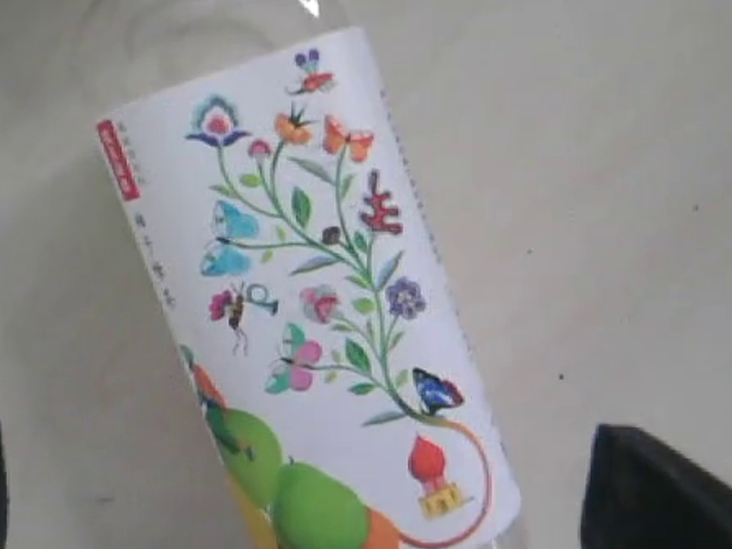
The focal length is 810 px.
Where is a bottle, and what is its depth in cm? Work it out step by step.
Pixel: (247, 143)
Edge pixels: (161, 301), (422, 213)
Apparent size = √((422 − 161)² + (301 − 213)²) = 275 px
True size ≈ 5.3 cm
Distance from the camera = focal length × true size ÷ apparent size = 810 × 5.3 ÷ 275 = 15.6 cm
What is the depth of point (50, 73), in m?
0.202
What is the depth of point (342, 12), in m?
0.209
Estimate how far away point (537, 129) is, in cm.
22.2
